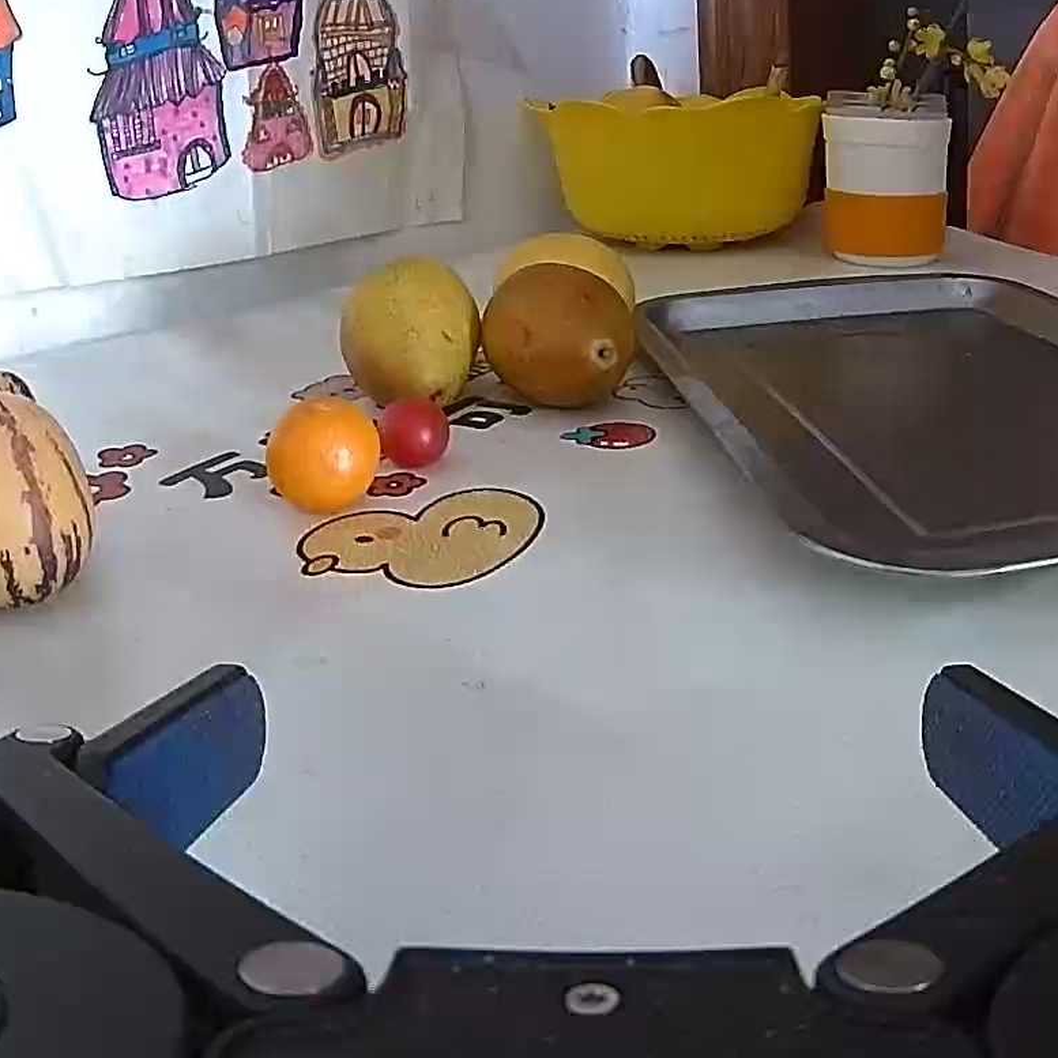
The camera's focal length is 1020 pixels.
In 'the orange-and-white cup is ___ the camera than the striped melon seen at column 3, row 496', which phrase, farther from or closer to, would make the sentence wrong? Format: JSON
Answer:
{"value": "closer to"}
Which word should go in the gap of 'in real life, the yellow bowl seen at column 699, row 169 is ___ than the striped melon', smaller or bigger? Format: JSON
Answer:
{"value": "bigger"}
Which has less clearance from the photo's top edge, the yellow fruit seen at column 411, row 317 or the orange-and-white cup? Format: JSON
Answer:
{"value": "the orange-and-white cup"}
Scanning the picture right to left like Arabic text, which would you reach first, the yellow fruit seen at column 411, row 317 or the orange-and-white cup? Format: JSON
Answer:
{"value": "the orange-and-white cup"}
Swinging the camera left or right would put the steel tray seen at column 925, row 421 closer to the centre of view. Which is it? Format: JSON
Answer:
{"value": "right"}
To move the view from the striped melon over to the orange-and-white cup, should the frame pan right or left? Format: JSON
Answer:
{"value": "right"}
